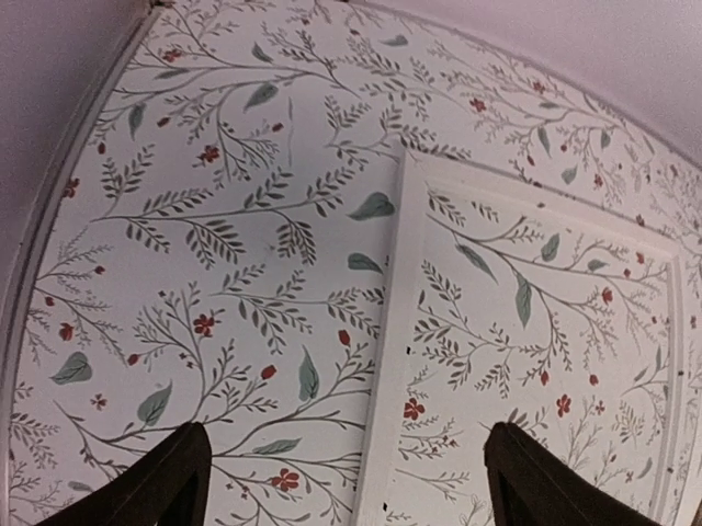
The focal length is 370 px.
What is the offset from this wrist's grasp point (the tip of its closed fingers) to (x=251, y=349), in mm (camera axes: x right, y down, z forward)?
(-57, 2, 119)

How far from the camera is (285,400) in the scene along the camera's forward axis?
0.208 metres

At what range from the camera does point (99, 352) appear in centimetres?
19.3

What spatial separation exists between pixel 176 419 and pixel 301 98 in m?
0.235

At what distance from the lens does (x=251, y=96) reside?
0.831 ft

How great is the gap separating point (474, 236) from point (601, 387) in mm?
173

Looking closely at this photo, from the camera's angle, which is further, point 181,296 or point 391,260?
point 391,260

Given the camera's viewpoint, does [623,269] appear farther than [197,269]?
Yes

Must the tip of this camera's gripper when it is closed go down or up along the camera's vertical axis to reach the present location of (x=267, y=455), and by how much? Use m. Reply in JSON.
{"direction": "down", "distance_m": 0.066}

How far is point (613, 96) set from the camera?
347 millimetres

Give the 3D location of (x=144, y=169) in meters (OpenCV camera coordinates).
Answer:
(-0.139, -0.061, 0.225)

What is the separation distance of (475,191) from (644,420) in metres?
0.273

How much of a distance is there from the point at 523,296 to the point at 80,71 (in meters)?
0.421

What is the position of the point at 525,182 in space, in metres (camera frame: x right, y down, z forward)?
(0.147, -0.062, 0.280)

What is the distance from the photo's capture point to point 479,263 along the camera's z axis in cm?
25.4

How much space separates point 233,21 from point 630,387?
18.80 inches

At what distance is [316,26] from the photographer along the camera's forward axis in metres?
0.282

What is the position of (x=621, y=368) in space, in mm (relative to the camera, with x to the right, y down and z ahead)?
(240, 97, 258)

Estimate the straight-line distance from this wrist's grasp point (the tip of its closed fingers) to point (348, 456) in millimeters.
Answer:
132

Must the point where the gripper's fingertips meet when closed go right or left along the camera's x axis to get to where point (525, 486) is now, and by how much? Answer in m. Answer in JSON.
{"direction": "right", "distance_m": 0.041}

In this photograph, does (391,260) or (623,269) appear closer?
(391,260)

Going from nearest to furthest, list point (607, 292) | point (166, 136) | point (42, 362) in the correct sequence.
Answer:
point (42, 362) → point (166, 136) → point (607, 292)

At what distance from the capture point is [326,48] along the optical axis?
0.909ft

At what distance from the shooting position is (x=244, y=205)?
23.3 centimetres

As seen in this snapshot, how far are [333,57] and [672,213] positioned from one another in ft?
1.354

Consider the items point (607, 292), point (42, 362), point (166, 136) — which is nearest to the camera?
point (42, 362)

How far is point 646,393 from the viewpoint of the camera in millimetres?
258
